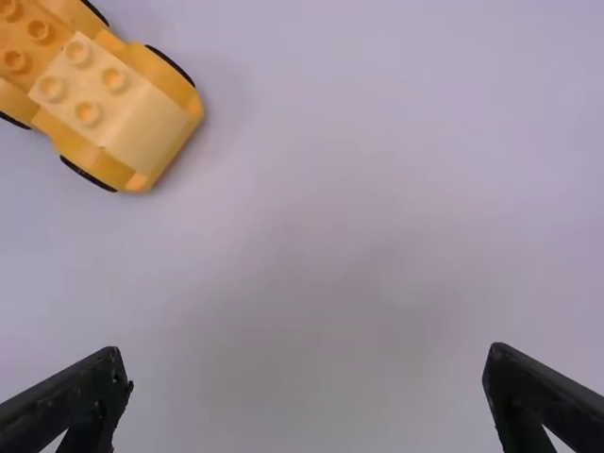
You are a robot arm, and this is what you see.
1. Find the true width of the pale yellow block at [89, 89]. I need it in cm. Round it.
3 centimetres
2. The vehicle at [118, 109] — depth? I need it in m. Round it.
0.14 metres
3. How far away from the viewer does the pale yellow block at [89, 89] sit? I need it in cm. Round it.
14 centimetres
